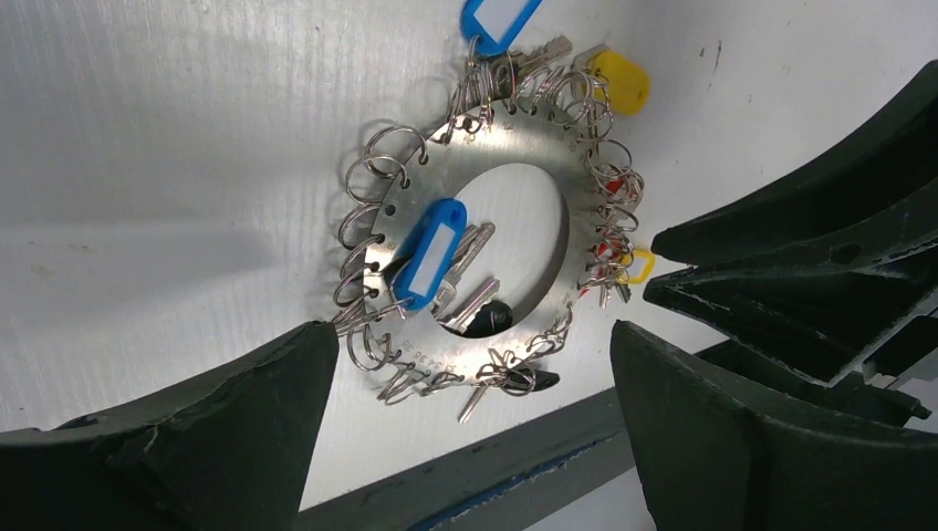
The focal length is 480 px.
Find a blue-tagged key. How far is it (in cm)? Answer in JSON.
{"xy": [438, 232], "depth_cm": 19.9}
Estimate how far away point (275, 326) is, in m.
0.19
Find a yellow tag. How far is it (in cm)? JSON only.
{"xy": [629, 82], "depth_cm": 24.5}
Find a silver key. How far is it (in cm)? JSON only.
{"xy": [457, 321], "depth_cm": 24.1}
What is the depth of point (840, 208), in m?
0.19
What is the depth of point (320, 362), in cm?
13.5
